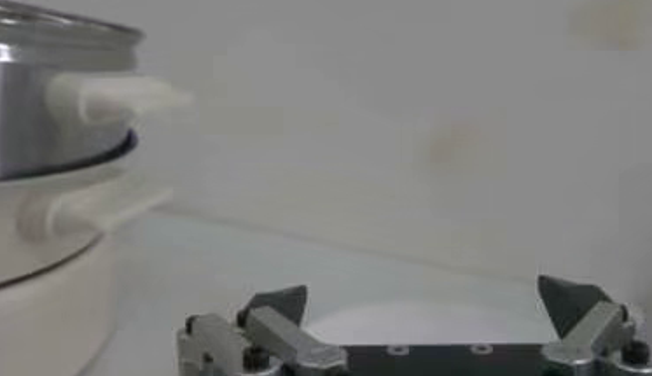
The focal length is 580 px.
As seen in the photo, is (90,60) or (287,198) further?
(287,198)

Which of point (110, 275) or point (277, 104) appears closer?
point (110, 275)

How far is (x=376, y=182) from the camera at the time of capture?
67.8 centimetres

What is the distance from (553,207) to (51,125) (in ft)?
1.780

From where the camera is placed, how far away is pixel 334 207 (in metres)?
0.690

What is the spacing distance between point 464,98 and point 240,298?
1.068 ft

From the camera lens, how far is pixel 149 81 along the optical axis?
0.350 metres

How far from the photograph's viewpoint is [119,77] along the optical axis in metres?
0.334

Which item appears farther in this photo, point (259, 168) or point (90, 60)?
point (259, 168)

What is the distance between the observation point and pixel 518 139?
2.120ft

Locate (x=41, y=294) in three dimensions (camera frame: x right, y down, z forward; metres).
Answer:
(-0.152, 0.057, 0.334)

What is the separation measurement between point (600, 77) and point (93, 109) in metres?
0.541

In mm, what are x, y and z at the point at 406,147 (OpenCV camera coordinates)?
(95, -47, 664)

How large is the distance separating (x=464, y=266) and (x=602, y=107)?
24.8cm

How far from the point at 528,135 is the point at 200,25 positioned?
39.6 centimetres

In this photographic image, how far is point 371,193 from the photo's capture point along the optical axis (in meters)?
0.681

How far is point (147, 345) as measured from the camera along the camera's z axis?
447 mm

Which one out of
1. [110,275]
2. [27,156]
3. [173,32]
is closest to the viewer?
[27,156]

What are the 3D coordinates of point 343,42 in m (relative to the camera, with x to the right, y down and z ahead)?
(0.021, -0.164, 0.645)

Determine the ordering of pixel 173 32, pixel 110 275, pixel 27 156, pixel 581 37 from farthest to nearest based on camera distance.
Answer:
pixel 173 32 → pixel 581 37 → pixel 110 275 → pixel 27 156

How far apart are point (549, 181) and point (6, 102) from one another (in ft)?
1.816

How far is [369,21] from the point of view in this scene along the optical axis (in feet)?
2.089

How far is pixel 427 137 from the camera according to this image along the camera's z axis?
65.9 cm
